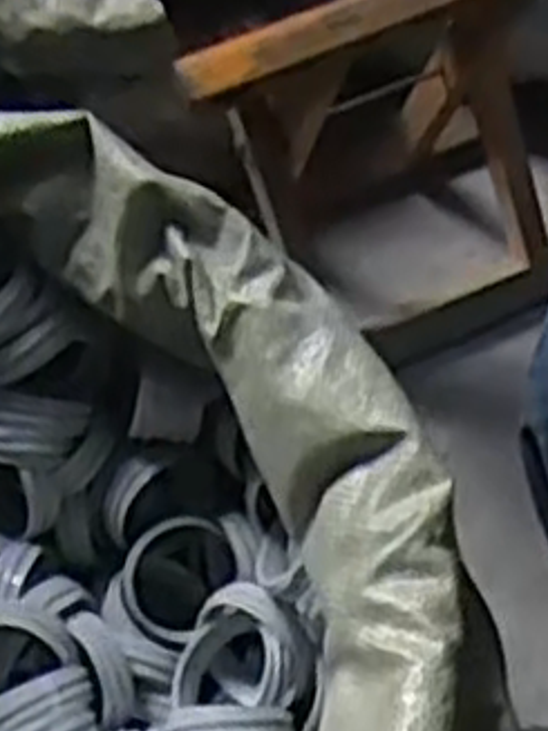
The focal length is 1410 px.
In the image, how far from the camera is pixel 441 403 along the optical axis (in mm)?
1039

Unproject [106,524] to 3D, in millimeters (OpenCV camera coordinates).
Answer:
(-85, 79, 726)

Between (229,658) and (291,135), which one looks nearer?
(229,658)

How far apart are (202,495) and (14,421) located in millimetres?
104

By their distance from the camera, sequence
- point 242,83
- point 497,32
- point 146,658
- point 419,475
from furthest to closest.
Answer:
1. point 497,32
2. point 242,83
3. point 146,658
4. point 419,475

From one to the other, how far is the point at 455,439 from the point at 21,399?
1.385 ft

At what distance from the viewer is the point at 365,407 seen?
0.586m

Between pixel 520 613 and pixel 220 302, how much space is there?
429mm

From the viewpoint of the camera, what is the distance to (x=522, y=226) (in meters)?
1.077

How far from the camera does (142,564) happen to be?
73.9 centimetres

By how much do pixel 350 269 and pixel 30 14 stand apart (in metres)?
0.325

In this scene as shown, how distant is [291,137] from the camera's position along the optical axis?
976 mm

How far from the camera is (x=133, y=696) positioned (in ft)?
2.253

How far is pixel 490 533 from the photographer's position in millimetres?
982

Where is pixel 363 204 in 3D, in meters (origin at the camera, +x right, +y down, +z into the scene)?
(0.074, -0.132, 1.150)

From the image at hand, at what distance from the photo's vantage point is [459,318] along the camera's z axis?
41.38 inches

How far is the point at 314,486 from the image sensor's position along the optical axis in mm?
598

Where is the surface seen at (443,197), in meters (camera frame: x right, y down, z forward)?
(0.141, -0.138, 1.157)

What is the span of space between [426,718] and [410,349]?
543 mm

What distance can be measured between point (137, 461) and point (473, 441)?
37.4cm

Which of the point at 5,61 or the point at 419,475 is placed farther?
the point at 5,61

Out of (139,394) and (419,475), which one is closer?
(419,475)

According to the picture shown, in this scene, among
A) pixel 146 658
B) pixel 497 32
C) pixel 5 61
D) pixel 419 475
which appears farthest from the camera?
pixel 5 61
